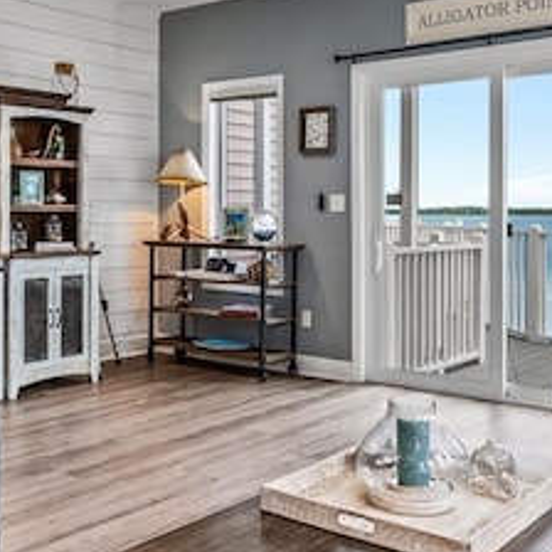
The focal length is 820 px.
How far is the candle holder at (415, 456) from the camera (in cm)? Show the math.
Edges: (408, 397), (408, 515)
Physical size ≈ 24.8 cm
Size in the image = 515 − 397 = 118 px
Distance from the camera = focal length × physical size ÷ size in the image = 820 × 24.8 ÷ 118 = 172.3 cm
